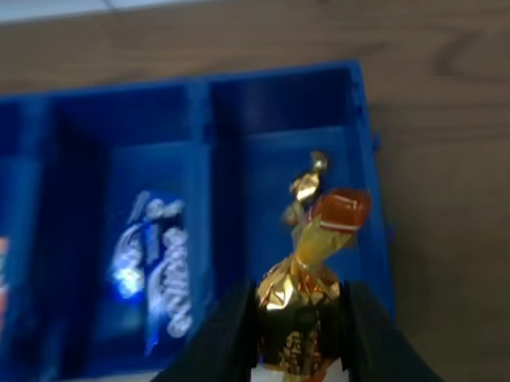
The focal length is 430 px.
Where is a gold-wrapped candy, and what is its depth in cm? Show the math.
Location: (298, 291)
Endpoints: (267, 274), (339, 289)
Size in pixels = sqrt((339 - 267)**2 + (289 - 274)**2) = 74 px
Real size ~ 1.5 cm
Depth = focal length * real size / size in pixels = 430 * 1.5 / 74 = 8.7 cm
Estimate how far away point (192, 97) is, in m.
0.259
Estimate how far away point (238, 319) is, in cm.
7.6
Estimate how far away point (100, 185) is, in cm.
30.5
